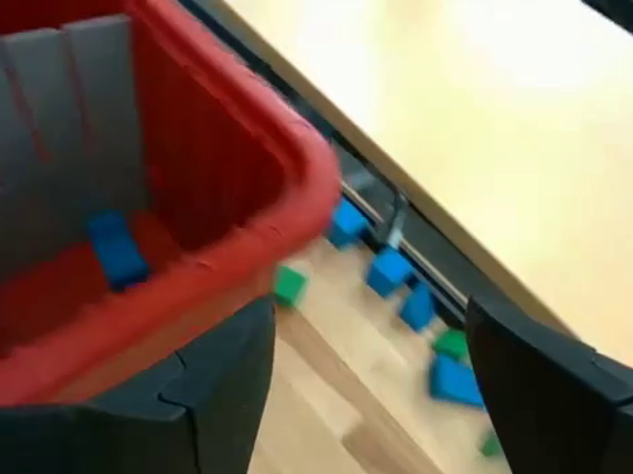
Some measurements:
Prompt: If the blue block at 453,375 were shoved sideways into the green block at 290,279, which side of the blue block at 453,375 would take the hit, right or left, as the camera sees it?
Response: Left.

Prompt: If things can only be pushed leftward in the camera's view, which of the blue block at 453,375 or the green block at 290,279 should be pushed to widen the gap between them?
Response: The green block.

